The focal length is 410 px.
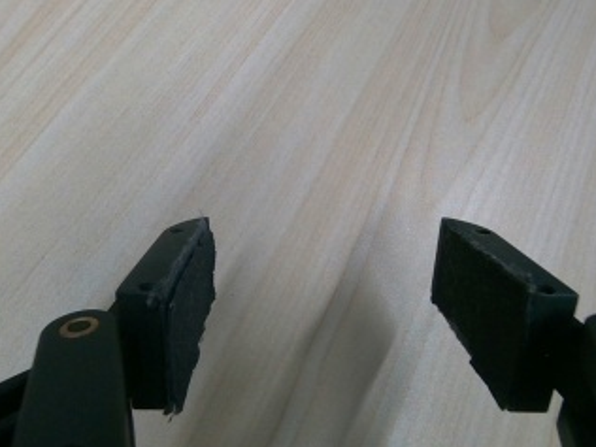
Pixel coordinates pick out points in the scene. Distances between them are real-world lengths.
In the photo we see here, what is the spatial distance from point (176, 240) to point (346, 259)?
0.062m

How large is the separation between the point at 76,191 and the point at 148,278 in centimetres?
7.3

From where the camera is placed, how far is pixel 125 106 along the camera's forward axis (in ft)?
0.443

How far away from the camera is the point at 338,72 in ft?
0.494

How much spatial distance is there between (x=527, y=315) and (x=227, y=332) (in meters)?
0.078

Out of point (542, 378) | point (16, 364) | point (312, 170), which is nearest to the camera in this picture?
point (542, 378)

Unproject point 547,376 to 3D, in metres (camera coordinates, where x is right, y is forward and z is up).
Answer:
(0.043, 0.071, -0.026)

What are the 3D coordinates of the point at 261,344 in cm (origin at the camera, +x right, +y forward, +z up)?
(-1.1, 11.9, -3.5)

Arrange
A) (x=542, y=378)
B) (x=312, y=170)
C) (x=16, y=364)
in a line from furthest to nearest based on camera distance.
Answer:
(x=312, y=170) > (x=16, y=364) > (x=542, y=378)

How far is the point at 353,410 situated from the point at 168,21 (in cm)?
14.5

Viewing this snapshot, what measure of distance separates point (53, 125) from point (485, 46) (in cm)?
16.2

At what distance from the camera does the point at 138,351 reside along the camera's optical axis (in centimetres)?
6.6

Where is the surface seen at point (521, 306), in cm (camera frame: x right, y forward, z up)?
(3.8, 7.0, -1.4)

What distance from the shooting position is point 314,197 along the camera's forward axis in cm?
13.5

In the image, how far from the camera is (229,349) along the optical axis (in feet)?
0.384

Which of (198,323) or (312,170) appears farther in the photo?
(312,170)

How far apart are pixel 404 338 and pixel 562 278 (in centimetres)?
6.0

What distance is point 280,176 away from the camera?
0.444 feet

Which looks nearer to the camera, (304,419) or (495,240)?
(495,240)

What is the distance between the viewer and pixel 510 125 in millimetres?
154

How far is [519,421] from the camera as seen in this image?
121mm

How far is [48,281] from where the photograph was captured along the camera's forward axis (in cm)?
11.6

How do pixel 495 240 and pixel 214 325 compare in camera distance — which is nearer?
pixel 495 240
